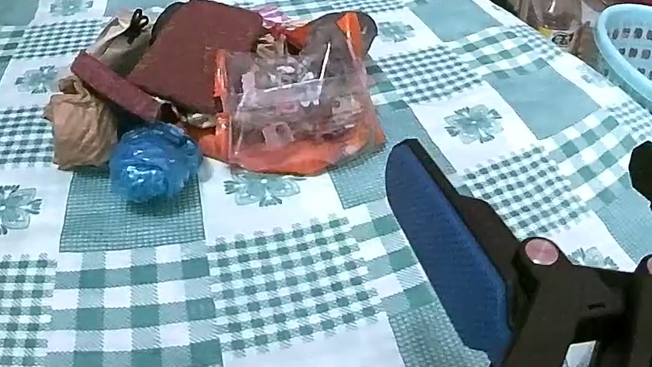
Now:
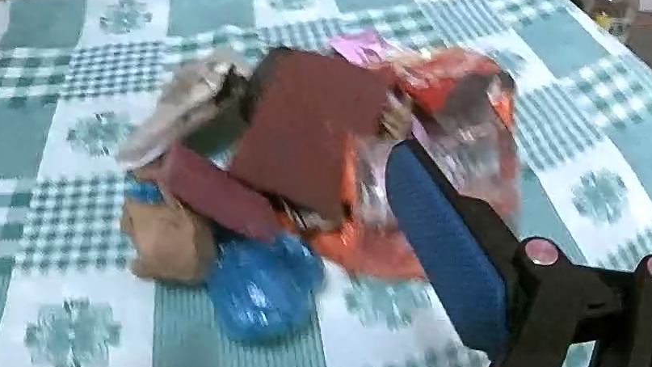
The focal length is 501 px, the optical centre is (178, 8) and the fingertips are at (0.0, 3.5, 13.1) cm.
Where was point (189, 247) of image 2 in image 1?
[93, 125]
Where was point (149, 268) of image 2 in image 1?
[64, 150]
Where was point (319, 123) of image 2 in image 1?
[201, 44]
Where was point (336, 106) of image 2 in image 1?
[216, 33]
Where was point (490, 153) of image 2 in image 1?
[342, 68]
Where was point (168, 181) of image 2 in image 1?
[77, 73]
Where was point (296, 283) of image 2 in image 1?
[175, 157]
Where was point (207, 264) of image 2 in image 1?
[110, 147]
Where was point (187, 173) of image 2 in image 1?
[93, 70]
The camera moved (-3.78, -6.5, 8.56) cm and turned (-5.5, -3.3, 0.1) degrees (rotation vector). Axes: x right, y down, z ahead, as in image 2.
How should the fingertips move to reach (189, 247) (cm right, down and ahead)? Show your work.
Same point in image 1: (93, 125)
Lens distortion: too large to triangulate
Depth by eye: about 20.3 cm
Right of the camera: about 0.5 cm
Down from the camera: about 10.6 cm
From the fingertips = (right, down, depth) - fingertips = (0.5, 10.6, 20.3) - (0.0, 3.5, 13.1) = (0.5, 7.1, 7.2) cm
If I closed now, would that point be between the fingertips? no
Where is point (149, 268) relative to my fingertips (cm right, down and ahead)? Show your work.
Same point in image 1: (64, 150)
Lens distortion: too large to triangulate
Depth by eye: about 20.7 cm
Right of the camera: about -1.4 cm
Down from the camera: about 12.0 cm
From the fingertips = (right, down, depth) - fingertips = (-1.4, 12.0, 20.7) - (0.0, 3.5, 13.1) = (-1.4, 8.5, 7.6) cm
If I closed now, would that point be between the fingertips? no
